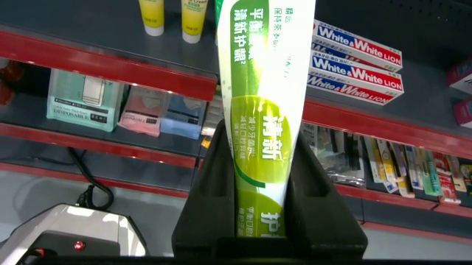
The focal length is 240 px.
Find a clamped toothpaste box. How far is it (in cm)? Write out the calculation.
Pixel: (341, 76)
Endpoints: (351, 96), (359, 63)
Size in pixels = √((359 - 351)² + (96 - 63)²) = 34 px
Physical size ≈ 5.2 cm
Depth = focal length · physical size / size in pixels = 240 · 5.2 / 34 = 36.7 cm
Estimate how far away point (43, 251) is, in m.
0.82
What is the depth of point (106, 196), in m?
1.11
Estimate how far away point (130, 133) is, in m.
0.73
